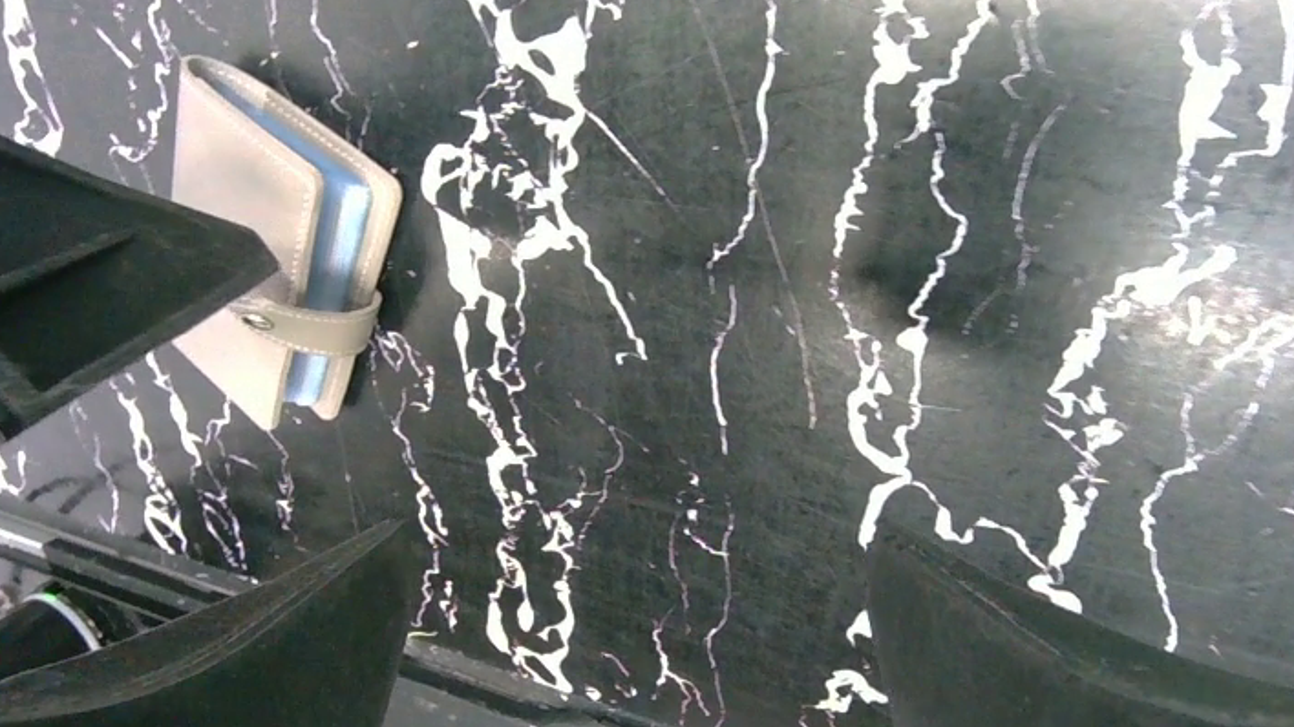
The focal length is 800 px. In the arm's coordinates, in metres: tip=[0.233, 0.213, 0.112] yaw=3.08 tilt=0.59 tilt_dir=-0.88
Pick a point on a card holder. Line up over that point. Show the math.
Card holder: pixel (271, 172)
Where the gripper would land: (777, 361)
Error right in the image ~ -0.149 m
Error up in the image ~ 0.049 m
Image right, in the arm's axes = (cos(yaw), sin(yaw)) = (cos(3.08), sin(3.08)) = (-0.998, 0.062)
Image up, in the arm's axes = (-sin(yaw), cos(yaw)) = (-0.062, -0.998)
Move = error right * image right + error up * image up = -0.149 * (-0.998, 0.062) + 0.049 * (-0.062, -0.998) = (0.146, -0.058) m
Goal = tip + move = (0.233, 0.213) + (0.146, -0.058) = (0.379, 0.155) m
Distance to move = sqrt(0.146**2 + (-0.058)**2) = 0.157 m
Lined up to begin with (within 0.02 m)? 0.157 >= 0.02, so no
